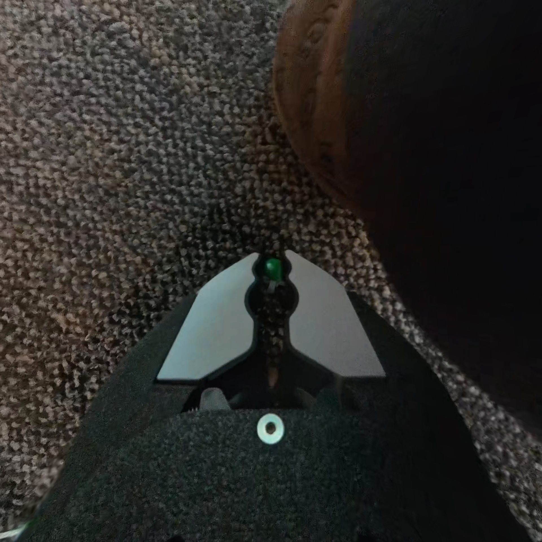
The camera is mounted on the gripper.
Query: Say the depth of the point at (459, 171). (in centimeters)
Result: 3.4
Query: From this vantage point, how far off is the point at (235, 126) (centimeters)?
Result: 15.4
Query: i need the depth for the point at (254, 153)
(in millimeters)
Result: 152
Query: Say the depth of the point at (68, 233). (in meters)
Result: 0.154
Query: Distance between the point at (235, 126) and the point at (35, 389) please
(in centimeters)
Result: 21.7
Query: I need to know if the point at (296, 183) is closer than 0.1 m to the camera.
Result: nope
